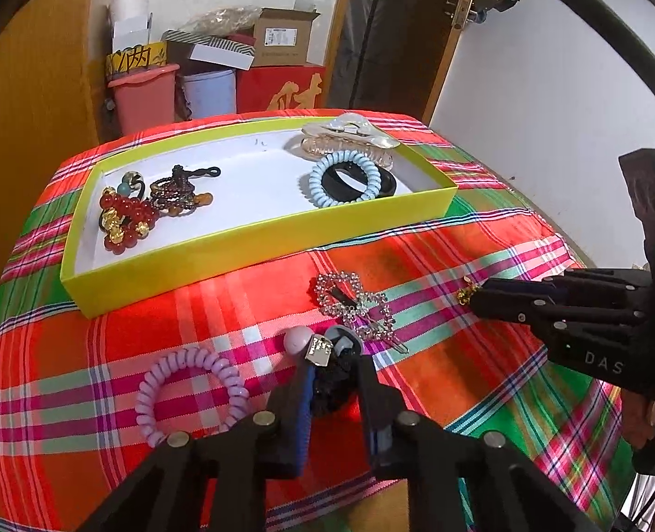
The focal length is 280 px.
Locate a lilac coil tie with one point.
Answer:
(190, 394)

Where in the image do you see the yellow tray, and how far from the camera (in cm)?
(257, 244), 15.3 cm

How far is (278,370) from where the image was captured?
0.124 metres

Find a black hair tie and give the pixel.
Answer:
[333, 389]

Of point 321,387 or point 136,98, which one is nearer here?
point 321,387

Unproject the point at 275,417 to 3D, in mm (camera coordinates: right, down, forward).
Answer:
(-15, 43, 73)

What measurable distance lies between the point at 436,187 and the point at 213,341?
21.2 cm

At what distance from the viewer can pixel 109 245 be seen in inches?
5.82

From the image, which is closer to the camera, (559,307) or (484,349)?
(559,307)

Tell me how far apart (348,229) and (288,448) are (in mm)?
142

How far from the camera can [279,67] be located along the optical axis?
89.4 centimetres

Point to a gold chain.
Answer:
(465, 295)

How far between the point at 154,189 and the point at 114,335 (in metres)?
0.111

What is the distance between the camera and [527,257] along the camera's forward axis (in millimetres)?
219

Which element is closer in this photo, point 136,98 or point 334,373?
point 334,373

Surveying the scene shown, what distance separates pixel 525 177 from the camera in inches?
55.38

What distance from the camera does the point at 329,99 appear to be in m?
1.616

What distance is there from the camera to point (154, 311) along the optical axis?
13.1 centimetres

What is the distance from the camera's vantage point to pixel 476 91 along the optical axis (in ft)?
4.732

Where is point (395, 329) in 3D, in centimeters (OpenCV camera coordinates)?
(3.7, 3.4, 14.8)

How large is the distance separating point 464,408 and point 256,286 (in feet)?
0.424

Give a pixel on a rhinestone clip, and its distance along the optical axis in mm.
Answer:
(354, 306), 146 mm
